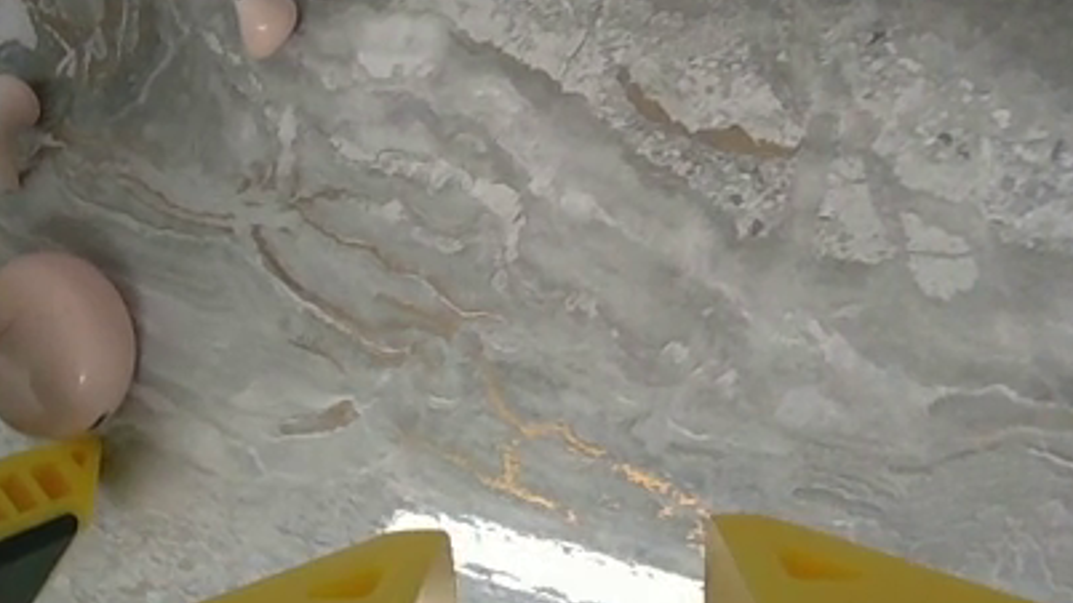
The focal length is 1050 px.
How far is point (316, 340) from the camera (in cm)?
25.2
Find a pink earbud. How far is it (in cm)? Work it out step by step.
Location: (9, 105)
Edge pixels: (5, 190), (14, 79)
Size in the image = sqrt((14 - 5)^2 + (190 - 79)^2) = 111 px
True size: about 3.2 cm
Distance = focal length * true size / size in the image = 1050 * 3.2 / 111 = 30.3 cm
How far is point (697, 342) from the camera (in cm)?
21.0
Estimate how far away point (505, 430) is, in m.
0.230
